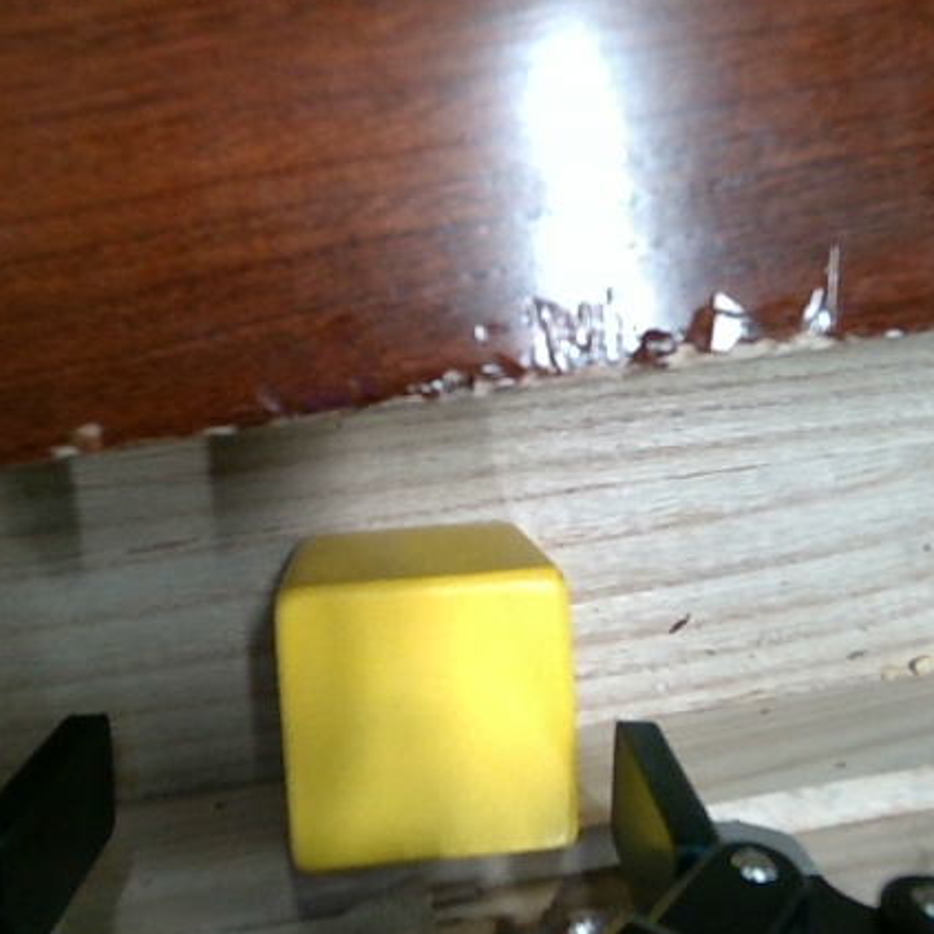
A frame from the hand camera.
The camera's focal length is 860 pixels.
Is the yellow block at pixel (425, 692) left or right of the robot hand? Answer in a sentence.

I'm going with right.

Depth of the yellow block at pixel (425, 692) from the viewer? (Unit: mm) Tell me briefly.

Maybe 147 mm.

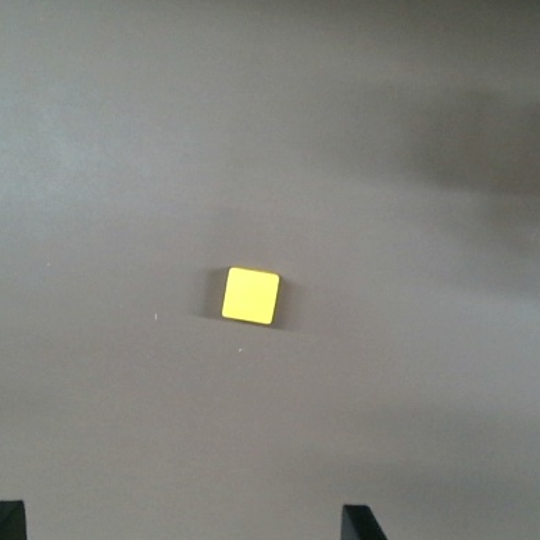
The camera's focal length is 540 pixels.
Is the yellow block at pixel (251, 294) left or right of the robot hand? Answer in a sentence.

I'm going with right.

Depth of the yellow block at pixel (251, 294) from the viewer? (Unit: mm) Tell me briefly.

Maybe 537 mm.

